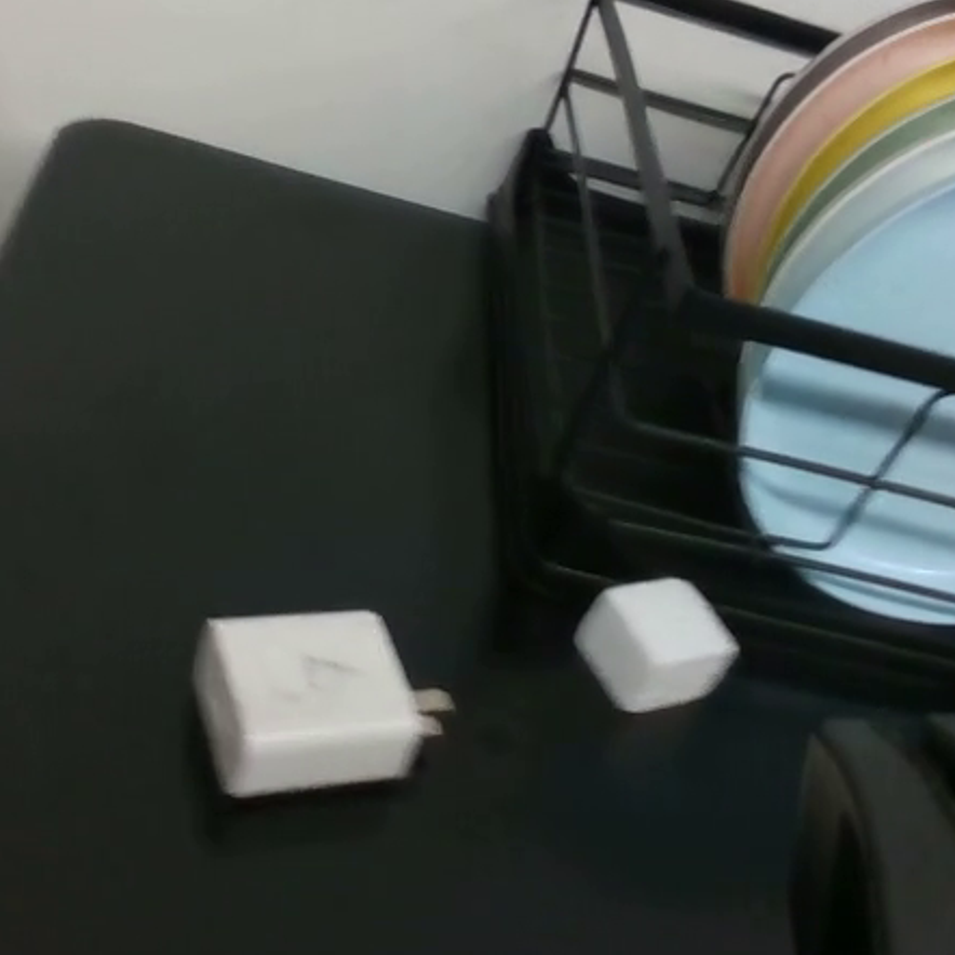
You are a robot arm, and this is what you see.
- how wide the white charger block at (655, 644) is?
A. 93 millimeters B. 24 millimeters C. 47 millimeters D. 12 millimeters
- C. 47 millimeters
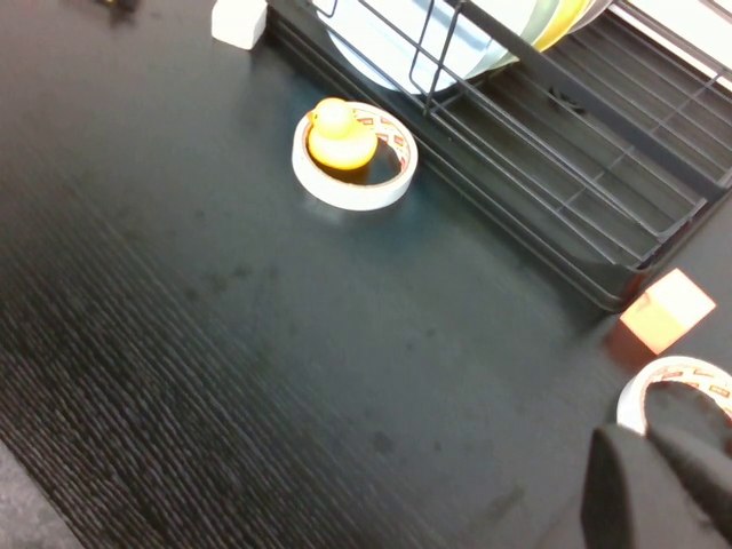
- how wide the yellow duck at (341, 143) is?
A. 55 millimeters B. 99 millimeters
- A. 55 millimeters
